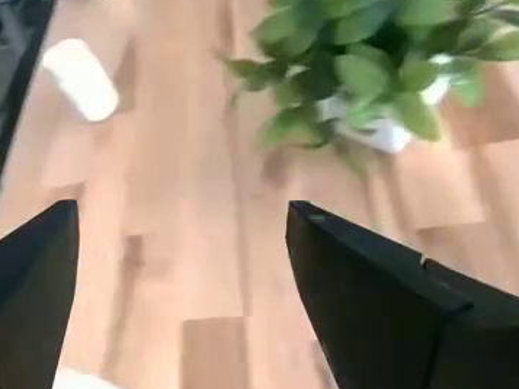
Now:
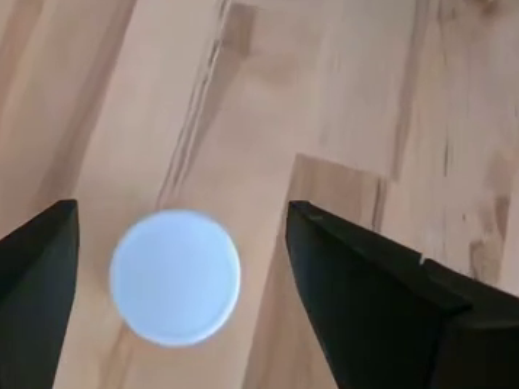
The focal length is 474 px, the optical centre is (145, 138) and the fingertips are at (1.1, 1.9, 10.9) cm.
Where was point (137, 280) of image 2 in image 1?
out of view
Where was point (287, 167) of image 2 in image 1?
[177, 332]
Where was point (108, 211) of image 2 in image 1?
out of view
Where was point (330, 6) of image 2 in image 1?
[183, 219]
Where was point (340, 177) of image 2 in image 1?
[212, 328]
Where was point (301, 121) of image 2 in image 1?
[180, 298]
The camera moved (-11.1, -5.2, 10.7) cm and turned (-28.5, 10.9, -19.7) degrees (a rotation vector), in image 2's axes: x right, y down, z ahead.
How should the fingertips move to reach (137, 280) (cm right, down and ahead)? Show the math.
In image 1: out of view, so can't triangulate
Estimated depth ≈ 12.0 cm
Right of the camera = (x - centre x) × depth / focal length = (137 - 145) × 12.0 / 474 = -0.2 cm
Down from the camera = (y - centre y) × depth / focal length = (280 - 138) × 12.0 / 474 = 3.6 cm
Offset = (right, down, depth) - fingertips = (-0.2, 3.6, 12.0) - (1.1, 1.9, 10.9) = (-1.3, 1.7, 1.1) cm
Between the fingers? no
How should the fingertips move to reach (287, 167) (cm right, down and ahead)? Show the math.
In image 1: (177, 332)
Lens distortion: small
Without the rotation = (177, 332) rotated by (28.5, -10.9, 19.7) degrees = (63, 75)
Disparity in x = 63 - 287 = -224 px
Pixels from centre = 63 - 145 = -82 px
Depth = (focal length × move right - pixels from centre × move ahead) / disparity = (474 × (-11.1) - (-82) × 10.7) / (-224) = (-5261.4 - (-877.4)) / (-224) = -4384 / (-224) = 19.6 cm
Right of the camera = (x - centre x) × depth / focal length = (287 - 145) × 19.6 / 474 = 5.9 cm
Down from the camera = (y - centre y) × depth / focal length = (167 - 138) × 19.6 / 474 = 1.2 cm
Offset = (right, down, depth) - fingertips = (5.9, 1.2, 19.6) - (1.1, 1.9, 10.9) = (4.8, -0.7, 8.7) cm
Between the fingers? no
